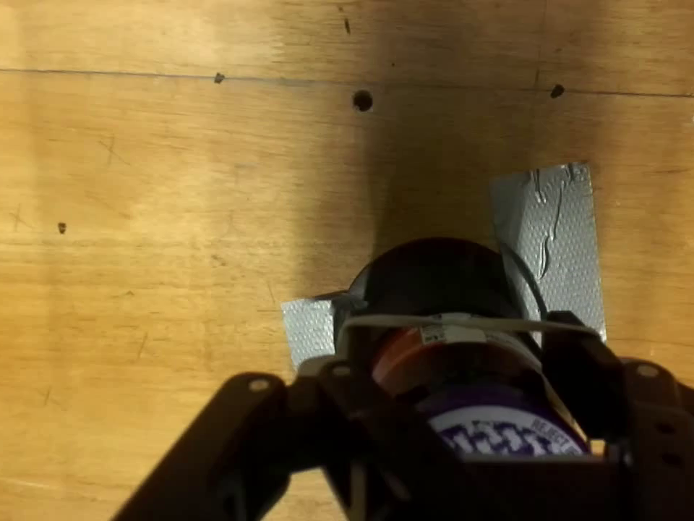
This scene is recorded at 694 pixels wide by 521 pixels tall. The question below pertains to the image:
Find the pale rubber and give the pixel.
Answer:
(513, 324)

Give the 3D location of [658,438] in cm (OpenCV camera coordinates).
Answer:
(5.2, 3.0, 8.7)

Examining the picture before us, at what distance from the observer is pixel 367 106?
25.7 centimetres

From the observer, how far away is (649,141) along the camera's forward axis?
0.823 ft

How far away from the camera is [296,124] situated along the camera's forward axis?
26.2 centimetres

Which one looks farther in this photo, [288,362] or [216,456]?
[288,362]

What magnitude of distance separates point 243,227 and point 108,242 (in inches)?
2.93

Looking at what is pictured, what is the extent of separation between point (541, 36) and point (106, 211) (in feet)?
0.762

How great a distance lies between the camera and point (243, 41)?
0.831 ft

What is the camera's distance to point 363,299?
274 millimetres

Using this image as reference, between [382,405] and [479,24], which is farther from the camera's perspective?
[479,24]

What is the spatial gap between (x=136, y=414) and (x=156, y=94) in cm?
18.2

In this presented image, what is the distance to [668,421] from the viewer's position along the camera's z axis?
9.1cm

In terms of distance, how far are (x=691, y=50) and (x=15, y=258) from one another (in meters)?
0.355

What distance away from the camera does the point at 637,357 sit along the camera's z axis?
0.926 feet

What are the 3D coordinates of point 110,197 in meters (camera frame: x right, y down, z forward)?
(-0.123, -0.033, 0.280)

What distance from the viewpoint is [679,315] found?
0.274 meters
